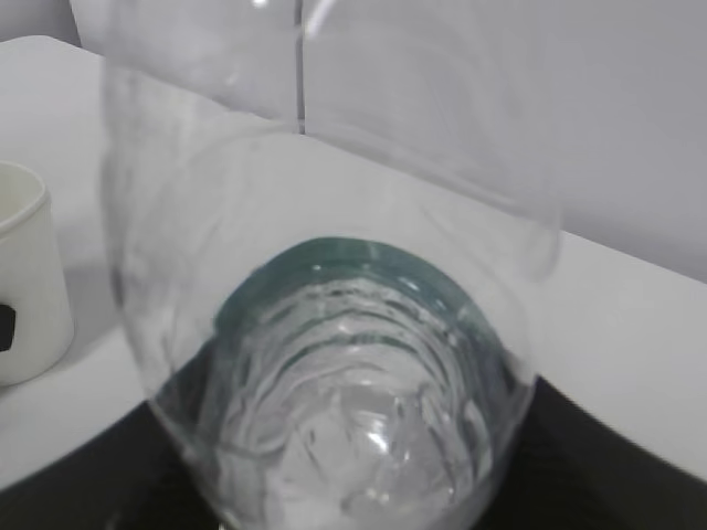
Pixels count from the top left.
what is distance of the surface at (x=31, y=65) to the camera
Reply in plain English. The depth of the surface at (x=31, y=65) is 63.6 cm.
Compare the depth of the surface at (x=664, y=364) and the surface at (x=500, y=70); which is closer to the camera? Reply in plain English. Looking at the surface at (x=664, y=364) and the surface at (x=500, y=70), what sits nearer the lens is the surface at (x=664, y=364).
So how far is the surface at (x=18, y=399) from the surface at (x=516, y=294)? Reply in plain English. The distance from the surface at (x=18, y=399) to the surface at (x=516, y=294) is 26.8 cm.
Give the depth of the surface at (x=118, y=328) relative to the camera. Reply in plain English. From where the picture was taken, the surface at (x=118, y=328) is about 30.3 cm away.
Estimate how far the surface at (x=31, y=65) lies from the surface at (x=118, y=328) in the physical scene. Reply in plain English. Straight-line distance, the surface at (x=118, y=328) to the surface at (x=31, y=65): 48.6 cm.
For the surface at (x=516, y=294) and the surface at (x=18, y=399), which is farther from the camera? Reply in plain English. When the surface at (x=516, y=294) and the surface at (x=18, y=399) are compared by camera distance, the farther is the surface at (x=516, y=294).
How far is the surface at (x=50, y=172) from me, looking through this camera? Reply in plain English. From the look of it, the surface at (x=50, y=172) is 43.9 cm from the camera.
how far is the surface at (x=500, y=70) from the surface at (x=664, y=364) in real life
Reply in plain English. The 3D distance between the surface at (x=664, y=364) and the surface at (x=500, y=70) comes to 20.9 cm.
